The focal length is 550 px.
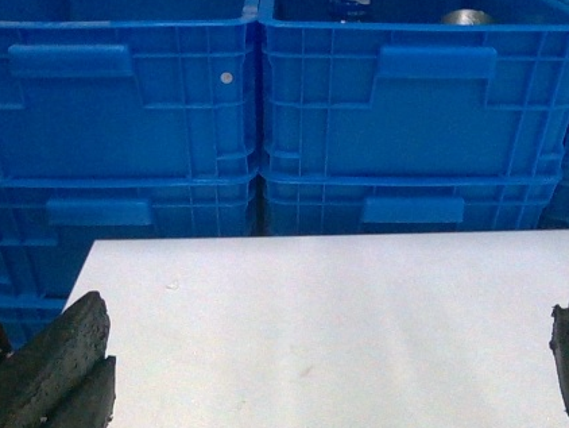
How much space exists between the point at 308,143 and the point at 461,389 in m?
0.256

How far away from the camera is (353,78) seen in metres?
0.486

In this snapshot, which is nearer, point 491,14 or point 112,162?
point 112,162

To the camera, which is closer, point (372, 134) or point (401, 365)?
point (401, 365)

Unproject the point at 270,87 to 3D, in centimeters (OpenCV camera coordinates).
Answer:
(-1.3, -11.8, 50.1)

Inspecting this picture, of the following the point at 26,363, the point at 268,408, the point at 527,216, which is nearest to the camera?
the point at 26,363

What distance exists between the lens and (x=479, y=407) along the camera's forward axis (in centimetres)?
38.5

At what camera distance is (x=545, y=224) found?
2.061 ft

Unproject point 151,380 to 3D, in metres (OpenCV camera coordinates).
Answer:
(-0.097, 0.121, 0.406)

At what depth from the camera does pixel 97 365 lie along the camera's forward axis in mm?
97

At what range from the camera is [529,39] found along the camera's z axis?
1.537 ft

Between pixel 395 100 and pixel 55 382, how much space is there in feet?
1.494

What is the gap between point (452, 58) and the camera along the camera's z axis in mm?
462

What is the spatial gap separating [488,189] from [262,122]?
0.787ft

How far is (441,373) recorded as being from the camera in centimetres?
41.0

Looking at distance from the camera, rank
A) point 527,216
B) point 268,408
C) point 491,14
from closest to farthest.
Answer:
point 268,408 → point 527,216 → point 491,14

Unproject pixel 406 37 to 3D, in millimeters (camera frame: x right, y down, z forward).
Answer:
(105, -153, 463)

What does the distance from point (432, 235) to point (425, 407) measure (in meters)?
0.211

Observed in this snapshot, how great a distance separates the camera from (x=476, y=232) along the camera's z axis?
0.558 m

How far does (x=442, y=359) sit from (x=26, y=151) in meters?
0.413

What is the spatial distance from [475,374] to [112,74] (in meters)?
0.375

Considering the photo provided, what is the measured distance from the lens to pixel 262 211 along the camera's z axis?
594 mm

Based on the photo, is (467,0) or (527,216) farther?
(467,0)
